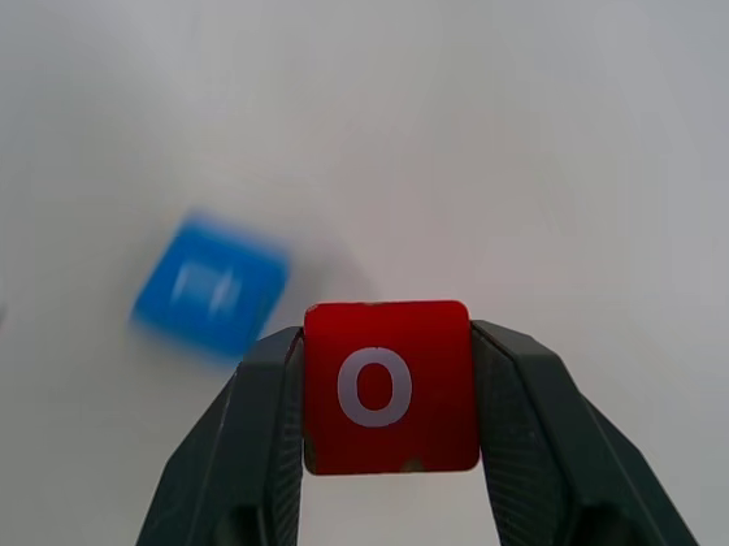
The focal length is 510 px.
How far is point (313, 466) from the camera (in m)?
0.09
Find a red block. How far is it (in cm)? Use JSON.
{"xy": [389, 371], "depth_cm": 9.5}
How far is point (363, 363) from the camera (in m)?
0.10
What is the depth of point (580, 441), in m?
0.06
